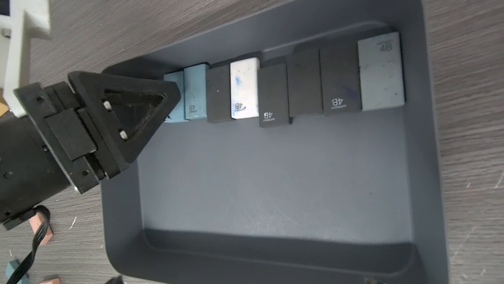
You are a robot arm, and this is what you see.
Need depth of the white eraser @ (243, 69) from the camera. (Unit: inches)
Around 8.1 inches.

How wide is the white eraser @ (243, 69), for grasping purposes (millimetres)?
It measures about 23 millimetres.

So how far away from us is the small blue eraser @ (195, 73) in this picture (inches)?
The depth is 9.0 inches.

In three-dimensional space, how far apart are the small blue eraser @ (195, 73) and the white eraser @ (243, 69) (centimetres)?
~5.0 centimetres

